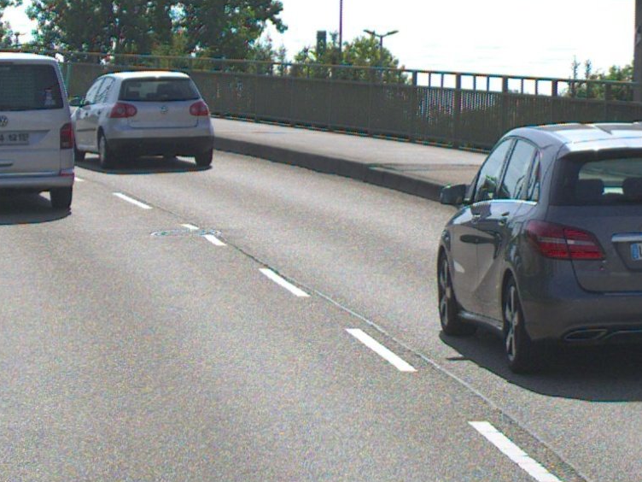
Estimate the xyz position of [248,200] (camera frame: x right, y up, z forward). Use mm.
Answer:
(-934, 513, 37297)

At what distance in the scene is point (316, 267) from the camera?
90.5 ft

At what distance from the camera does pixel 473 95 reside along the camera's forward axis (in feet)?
157

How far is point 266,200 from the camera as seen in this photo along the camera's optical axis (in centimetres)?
3737

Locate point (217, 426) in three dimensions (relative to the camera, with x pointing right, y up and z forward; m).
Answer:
(-0.55, -0.98, 15.59)

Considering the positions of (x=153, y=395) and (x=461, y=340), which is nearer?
(x=153, y=395)

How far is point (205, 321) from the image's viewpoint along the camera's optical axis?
2253 centimetres

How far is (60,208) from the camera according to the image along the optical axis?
3671 cm

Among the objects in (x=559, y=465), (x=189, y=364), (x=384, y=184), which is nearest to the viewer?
(x=559, y=465)

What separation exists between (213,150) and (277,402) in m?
27.4

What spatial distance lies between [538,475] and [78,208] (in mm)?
23457

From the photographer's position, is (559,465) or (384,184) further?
(384,184)

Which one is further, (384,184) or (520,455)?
(384,184)

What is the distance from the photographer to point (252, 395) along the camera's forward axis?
1720 centimetres

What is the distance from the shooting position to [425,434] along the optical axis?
1535 cm

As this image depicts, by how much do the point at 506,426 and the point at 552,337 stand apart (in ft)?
5.26

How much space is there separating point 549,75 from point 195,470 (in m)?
30.6

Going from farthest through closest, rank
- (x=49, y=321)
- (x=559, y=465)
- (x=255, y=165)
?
1. (x=255, y=165)
2. (x=49, y=321)
3. (x=559, y=465)

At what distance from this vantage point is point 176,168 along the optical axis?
1730 inches

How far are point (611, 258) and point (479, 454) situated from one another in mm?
2998

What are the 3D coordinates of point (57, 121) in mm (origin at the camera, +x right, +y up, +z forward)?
(-3165, 1420, 35075)

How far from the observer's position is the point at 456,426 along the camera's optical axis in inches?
618

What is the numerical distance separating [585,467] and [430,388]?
149 inches
